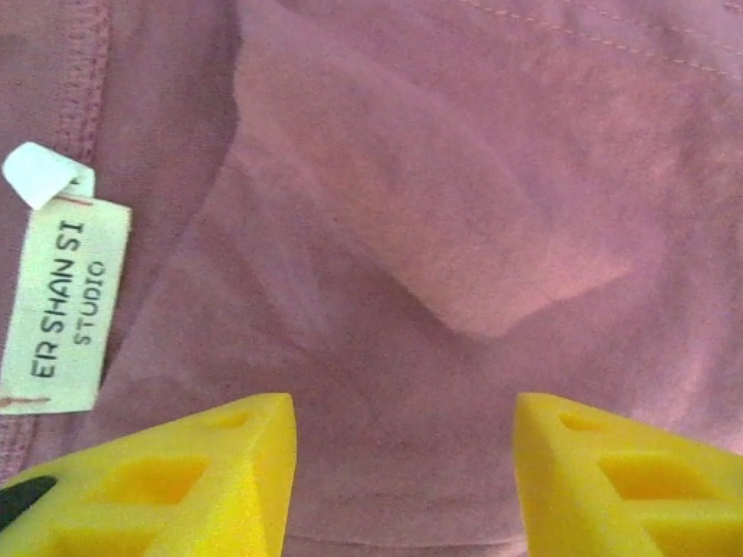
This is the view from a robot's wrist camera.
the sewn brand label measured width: 17 millimeters
